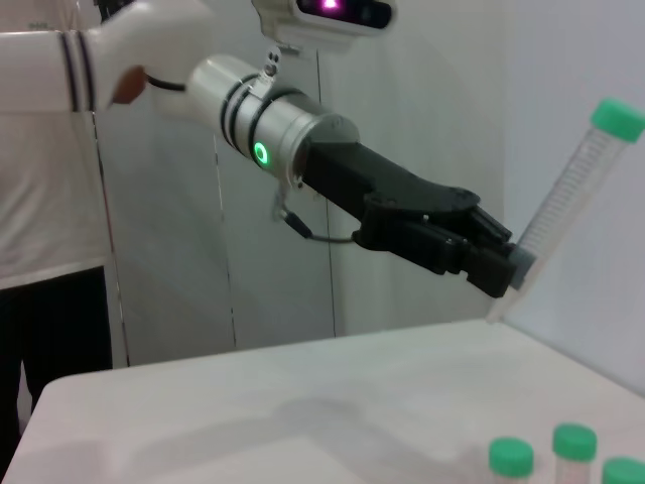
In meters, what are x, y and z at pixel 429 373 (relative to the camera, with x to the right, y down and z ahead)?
(0.104, 0.135, 0.633)

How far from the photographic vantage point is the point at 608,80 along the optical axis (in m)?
0.564

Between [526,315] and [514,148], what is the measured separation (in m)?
0.197

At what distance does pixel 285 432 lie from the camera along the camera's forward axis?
52.9cm

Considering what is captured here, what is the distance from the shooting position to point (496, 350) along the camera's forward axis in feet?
2.259

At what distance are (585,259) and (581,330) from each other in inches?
2.99

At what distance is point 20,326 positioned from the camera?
954mm

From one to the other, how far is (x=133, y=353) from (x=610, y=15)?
3.563ft

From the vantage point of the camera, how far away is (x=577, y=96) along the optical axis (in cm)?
60.6

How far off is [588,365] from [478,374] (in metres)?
0.114

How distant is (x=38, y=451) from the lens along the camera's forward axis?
51.9cm

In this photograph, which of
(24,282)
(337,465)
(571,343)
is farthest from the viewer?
(24,282)

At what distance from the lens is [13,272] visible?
0.894 m

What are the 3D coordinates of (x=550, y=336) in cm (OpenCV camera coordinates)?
(24.8, 10.4, 68.8)

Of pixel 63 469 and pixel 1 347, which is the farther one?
pixel 1 347

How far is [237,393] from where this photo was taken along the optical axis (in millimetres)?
607

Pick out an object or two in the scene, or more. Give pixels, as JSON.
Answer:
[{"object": "tube", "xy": [574, 186]}]
